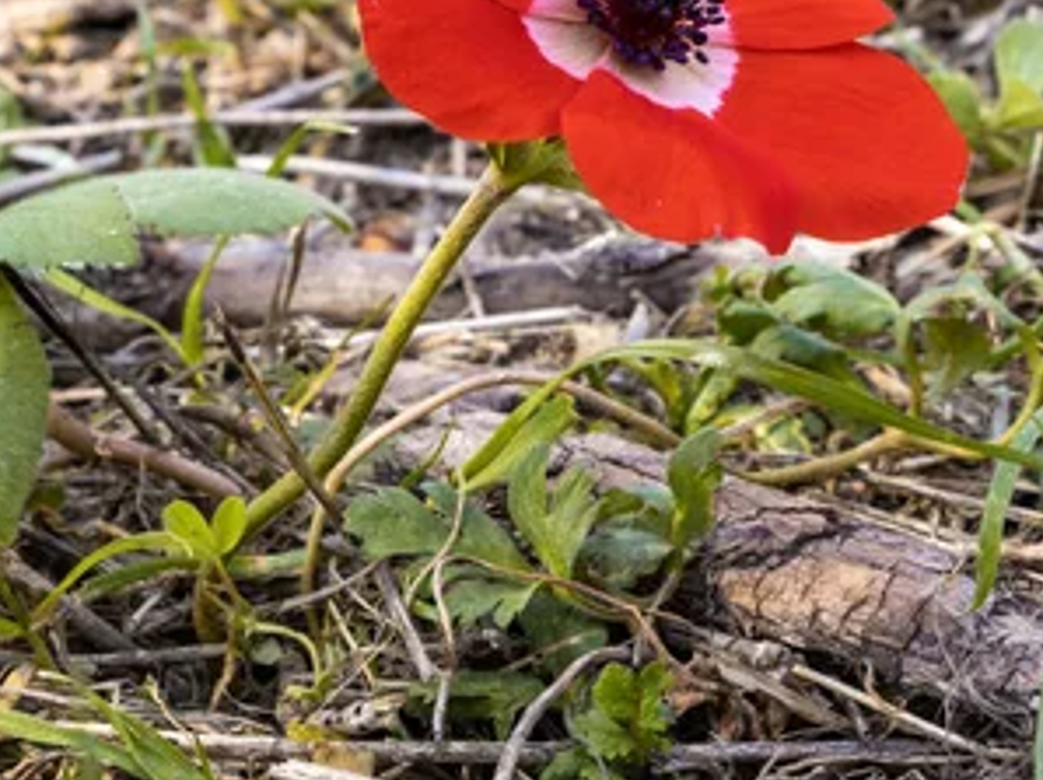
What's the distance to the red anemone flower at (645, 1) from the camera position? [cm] The camera is 27.5 cm from the red anemone flower at (645, 1).
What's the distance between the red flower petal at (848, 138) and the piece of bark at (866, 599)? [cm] Approximately 4.2 cm.
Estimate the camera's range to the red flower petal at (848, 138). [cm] 27.2 cm, roughly.
